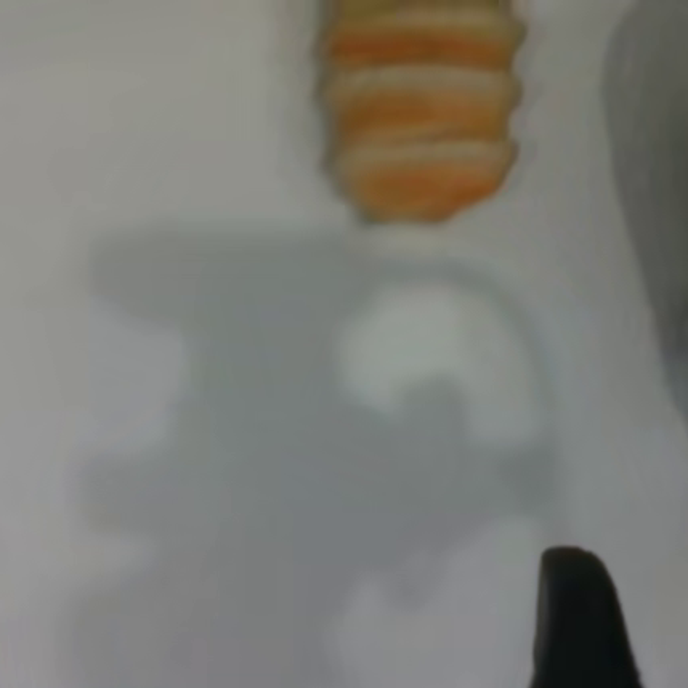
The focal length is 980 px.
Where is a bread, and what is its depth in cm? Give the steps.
Position in the image: (422, 180)
Endpoints: (341, 184), (503, 179)
Size in the image = √((503 − 341)² + (184 − 179)²) = 162 px
True size ≈ 5.2 cm
Depth = focal length × true size / size in the image = 980 × 5.2 / 162 = 31.5 cm
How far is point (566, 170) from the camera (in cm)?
34.4
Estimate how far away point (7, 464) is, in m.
0.328
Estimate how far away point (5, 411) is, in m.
0.327
